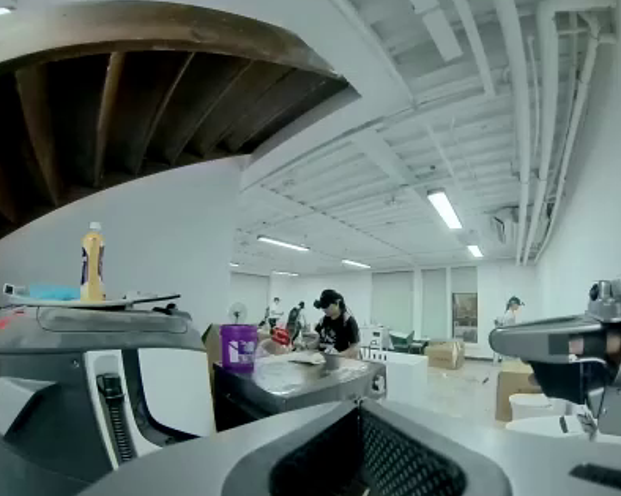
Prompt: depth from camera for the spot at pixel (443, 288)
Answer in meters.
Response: 4.53m

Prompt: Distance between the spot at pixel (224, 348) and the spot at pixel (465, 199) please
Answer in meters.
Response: 3.30m

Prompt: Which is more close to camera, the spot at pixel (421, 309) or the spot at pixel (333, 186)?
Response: the spot at pixel (333, 186)

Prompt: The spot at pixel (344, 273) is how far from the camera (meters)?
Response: 5.53m

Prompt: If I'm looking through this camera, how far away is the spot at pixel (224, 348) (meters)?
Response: 0.92m

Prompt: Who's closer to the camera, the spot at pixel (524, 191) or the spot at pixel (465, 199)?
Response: the spot at pixel (524, 191)

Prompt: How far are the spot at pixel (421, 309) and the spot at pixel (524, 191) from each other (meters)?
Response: 3.58m

